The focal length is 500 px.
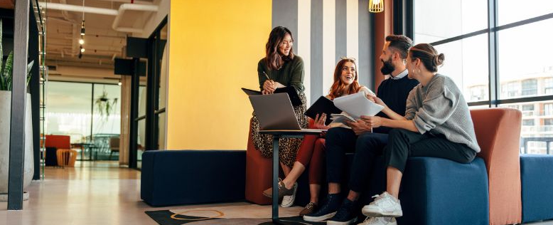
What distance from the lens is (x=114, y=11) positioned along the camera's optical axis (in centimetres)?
842

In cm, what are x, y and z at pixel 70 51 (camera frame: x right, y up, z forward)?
(-535, 158, 1304)

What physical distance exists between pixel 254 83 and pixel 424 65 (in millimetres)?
3817

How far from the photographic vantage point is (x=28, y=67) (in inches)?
175

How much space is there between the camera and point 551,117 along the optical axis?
5101 millimetres

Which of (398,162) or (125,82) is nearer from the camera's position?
(398,162)

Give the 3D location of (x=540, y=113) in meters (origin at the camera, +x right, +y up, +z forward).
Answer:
(2.75, -0.01, 5.21)

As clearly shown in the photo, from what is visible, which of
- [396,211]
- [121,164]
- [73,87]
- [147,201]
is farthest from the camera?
[73,87]

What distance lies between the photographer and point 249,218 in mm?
3252

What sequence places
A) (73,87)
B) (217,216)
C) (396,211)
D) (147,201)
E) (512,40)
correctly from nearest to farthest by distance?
(396,211) → (217,216) → (147,201) → (512,40) → (73,87)

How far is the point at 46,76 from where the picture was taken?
6.85 meters

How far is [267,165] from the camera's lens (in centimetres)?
399

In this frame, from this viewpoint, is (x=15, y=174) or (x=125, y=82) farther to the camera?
(x=125, y=82)

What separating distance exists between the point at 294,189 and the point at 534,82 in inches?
121

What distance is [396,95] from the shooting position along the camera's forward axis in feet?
10.7

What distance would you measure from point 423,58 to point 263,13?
3.94 m

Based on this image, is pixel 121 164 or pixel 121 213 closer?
pixel 121 213

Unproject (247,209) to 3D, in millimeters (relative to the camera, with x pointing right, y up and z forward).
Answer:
(-216, -711, 3670)

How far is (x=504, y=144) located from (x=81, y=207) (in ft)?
9.71

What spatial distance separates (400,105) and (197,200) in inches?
69.6

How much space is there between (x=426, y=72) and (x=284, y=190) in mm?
1429

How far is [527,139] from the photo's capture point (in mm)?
5453

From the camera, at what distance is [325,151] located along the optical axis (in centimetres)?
330
